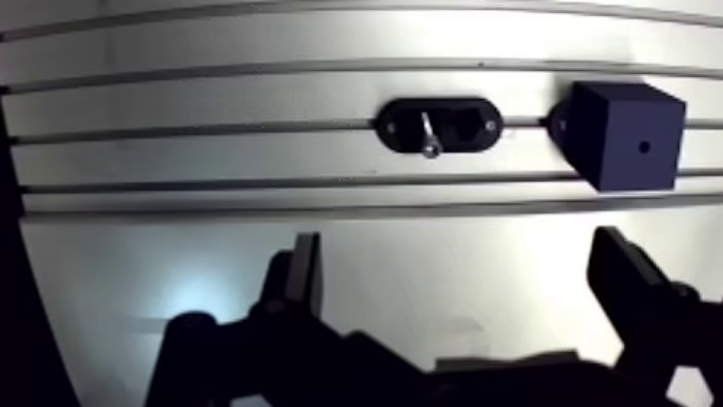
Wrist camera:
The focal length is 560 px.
Please estimate the real-world length of the black oval holder, taking its longest visible dimension. Give it in inches.
Answer: 4.3
Please tell me the depth of the slotted table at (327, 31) as seen from the camera. Give it in inches.
Answer: 17.0
At what distance from the camera does the dark blue cube appear? Give it in inches.
Answer: 15.5
What's the camera's distance to the black oval holder? Give it in inches.
Answer: 17.4
